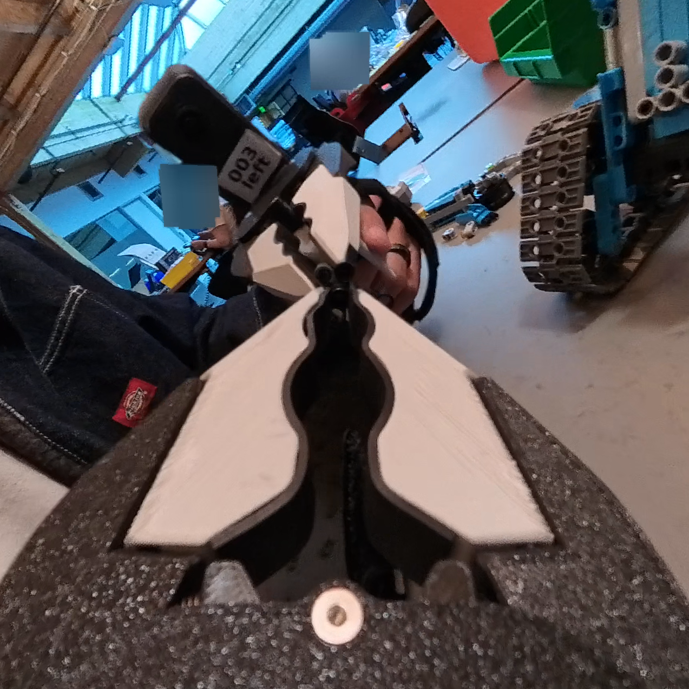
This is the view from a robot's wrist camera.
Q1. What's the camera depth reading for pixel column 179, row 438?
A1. Depth: 8.1 centimetres.

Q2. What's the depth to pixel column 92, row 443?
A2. Around 29.8 centimetres.

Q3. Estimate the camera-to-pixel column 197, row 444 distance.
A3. 7.9 centimetres, roughly.

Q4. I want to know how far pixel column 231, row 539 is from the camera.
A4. Somewhere near 6.4 centimetres.

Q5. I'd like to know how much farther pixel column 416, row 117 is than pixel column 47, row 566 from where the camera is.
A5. About 102.7 centimetres further away.

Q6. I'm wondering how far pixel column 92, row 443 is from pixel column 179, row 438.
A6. Somewhere around 26.4 centimetres.

